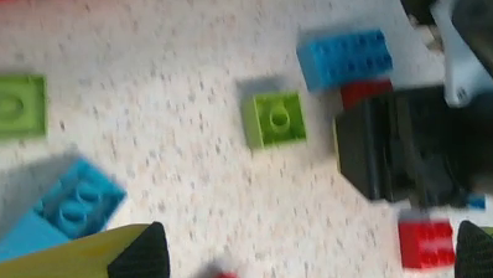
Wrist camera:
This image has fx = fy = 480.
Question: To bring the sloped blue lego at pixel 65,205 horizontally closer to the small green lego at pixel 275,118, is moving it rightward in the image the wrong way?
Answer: No.

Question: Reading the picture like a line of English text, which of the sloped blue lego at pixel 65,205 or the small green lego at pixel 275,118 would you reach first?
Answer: The sloped blue lego.

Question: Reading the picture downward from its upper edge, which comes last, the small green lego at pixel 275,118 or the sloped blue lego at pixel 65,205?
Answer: The sloped blue lego.

